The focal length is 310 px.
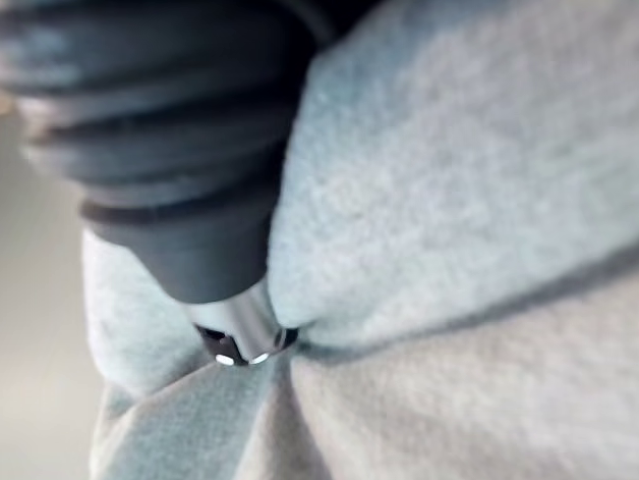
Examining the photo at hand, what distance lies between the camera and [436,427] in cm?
6.3

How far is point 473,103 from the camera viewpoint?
0.04m

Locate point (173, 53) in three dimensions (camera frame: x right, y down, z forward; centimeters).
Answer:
(-1.9, -2.4, 4.0)

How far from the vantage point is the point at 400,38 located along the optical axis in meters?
0.04

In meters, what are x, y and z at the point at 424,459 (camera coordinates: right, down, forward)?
(0.024, 0.050, 0.069)

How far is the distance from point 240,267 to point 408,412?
1.95 inches

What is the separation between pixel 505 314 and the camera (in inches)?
1.83

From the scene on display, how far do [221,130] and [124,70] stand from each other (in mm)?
14

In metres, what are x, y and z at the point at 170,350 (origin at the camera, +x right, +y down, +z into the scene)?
(-0.045, 0.033, 0.090)

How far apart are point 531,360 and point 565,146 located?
0.03 m

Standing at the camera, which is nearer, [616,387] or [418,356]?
[616,387]

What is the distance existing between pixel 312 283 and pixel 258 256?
0.01 meters

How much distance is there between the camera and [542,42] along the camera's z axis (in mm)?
36

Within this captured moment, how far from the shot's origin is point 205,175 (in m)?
0.05

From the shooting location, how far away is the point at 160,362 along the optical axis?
0.297ft

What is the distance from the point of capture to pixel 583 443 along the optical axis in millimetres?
45

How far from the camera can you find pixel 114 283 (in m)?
0.08

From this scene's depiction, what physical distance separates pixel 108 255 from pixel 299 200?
5.3 centimetres
